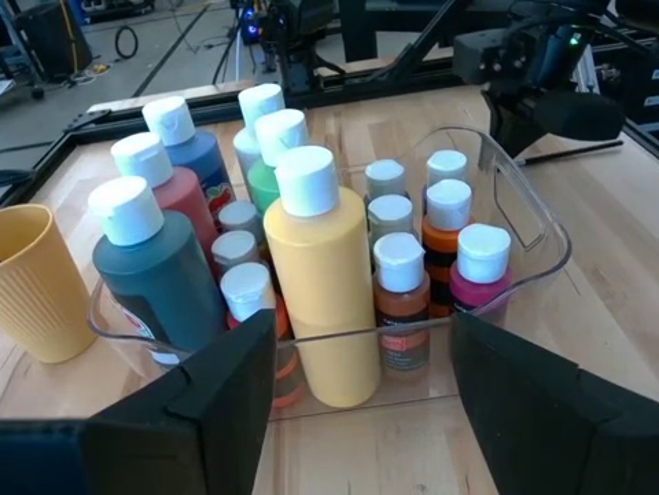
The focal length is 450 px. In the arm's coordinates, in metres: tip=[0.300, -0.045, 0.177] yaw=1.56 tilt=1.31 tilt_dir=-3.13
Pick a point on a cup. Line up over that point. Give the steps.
Cup: at (25, 293)
Going straight down, the gripper lands: below the image
Error right in the image ≈ -0.227 m
Error up in the image ≈ 0.153 m
Image right, in the arm's axes = (cos(yaw), sin(yaw)) = (cos(1.56), sin(1.56)) = (0.011, 1.000)
Image up, in the arm's axes = (-sin(yaw), cos(yaw)) = (-1.000, 0.011)
Move = error right * image right + error up * image up = -0.227 * (0.011, 1.000) + 0.153 * (-1.000, 0.011) = (-0.155, -0.225) m
Goal = tip + move = (0.300, -0.045) + (-0.155, -0.225) = (0.145, -0.270) m
Length of the move = sqrt((-0.155)^2 + (-0.225)^2) = 0.273 m
Lined up to begin with (within 0.02 m)? 0.273 >= 0.02, so no
